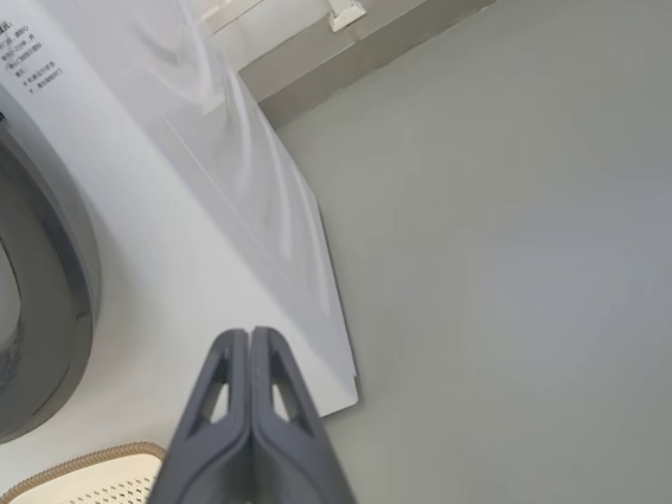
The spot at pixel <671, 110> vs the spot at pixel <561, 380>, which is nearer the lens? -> The spot at pixel <561, 380>, it seems.
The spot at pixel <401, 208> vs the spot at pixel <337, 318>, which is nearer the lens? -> The spot at pixel <337, 318>, it seems.
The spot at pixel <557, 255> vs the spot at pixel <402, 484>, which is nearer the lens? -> The spot at pixel <402, 484>, it seems.
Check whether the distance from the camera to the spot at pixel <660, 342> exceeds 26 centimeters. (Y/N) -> Y
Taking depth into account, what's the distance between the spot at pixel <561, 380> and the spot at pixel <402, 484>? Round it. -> Around 17 centimeters.
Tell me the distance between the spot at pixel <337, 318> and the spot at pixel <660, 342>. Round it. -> About 29 centimeters, straight-line.
